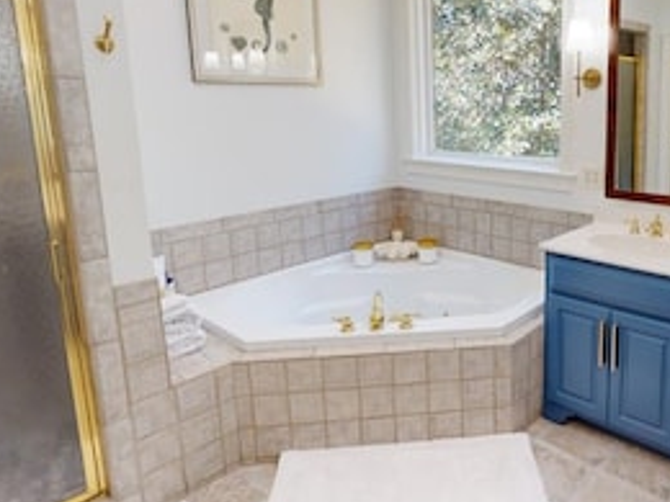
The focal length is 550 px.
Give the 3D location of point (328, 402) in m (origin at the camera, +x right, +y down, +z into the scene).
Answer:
(0.03, 0.60, 2.46)

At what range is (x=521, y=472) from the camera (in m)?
2.17

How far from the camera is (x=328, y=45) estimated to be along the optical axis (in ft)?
10.3

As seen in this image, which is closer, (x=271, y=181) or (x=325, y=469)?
(x=325, y=469)

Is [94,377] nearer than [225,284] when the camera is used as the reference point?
Yes

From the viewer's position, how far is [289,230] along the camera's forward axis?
330cm

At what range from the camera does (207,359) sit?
8.11 ft

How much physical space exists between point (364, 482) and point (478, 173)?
1.67m

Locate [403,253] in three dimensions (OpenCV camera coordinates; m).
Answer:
(0.45, 0.00, 3.36)

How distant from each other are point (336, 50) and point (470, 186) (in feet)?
3.62

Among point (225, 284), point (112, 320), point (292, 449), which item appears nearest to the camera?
point (112, 320)

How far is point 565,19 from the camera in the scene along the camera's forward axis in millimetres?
2391

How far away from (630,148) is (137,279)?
207 centimetres

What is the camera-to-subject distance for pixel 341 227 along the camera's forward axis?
137 inches

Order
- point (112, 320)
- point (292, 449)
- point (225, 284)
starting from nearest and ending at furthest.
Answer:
point (112, 320)
point (292, 449)
point (225, 284)

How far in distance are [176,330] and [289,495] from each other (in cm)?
76

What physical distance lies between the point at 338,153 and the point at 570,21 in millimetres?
1541

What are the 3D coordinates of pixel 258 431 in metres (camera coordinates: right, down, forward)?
(-0.24, 0.71, 2.54)

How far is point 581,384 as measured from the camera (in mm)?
2268

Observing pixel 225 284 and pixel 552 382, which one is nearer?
pixel 552 382

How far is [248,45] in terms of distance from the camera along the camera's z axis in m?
2.92

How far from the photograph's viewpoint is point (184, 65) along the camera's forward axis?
110 inches

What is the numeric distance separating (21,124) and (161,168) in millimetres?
950
